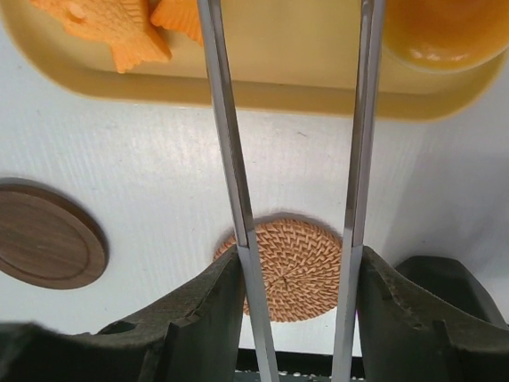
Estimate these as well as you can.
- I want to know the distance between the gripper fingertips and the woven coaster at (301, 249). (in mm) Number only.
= 102
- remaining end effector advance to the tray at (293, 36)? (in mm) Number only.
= 92
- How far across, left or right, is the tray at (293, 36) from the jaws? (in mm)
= left by 4
